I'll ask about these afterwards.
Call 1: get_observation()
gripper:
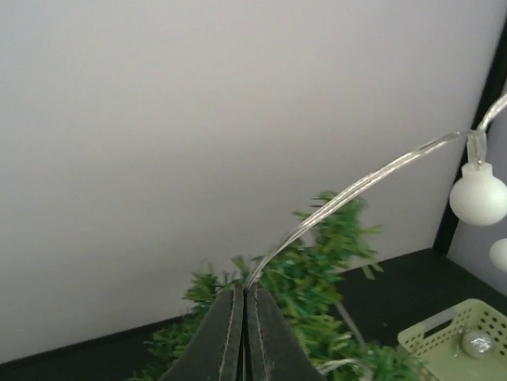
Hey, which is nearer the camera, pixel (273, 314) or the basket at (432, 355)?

Pixel (273, 314)

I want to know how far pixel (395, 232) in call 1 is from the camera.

89.3 cm

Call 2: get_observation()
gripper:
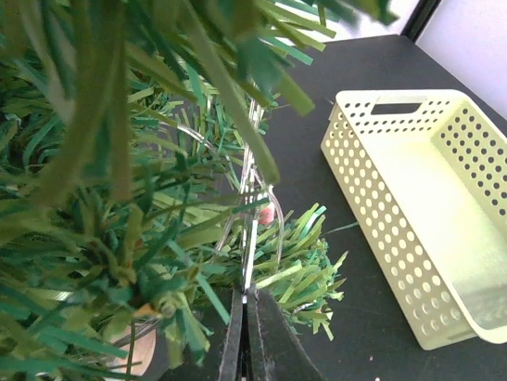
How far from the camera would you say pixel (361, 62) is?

66.5 cm

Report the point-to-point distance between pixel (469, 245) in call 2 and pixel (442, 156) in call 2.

14.9 cm

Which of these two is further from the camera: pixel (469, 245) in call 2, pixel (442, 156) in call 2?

Pixel (442, 156) in call 2

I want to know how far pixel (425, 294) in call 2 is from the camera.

33.6 cm

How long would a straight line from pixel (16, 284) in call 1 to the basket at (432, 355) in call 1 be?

69.2 cm

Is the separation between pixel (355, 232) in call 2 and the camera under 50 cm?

Yes

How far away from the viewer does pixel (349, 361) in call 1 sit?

22.5 cm

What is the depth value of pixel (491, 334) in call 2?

28.7 cm

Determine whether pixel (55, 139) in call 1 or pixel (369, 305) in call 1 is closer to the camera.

Pixel (55, 139) in call 1

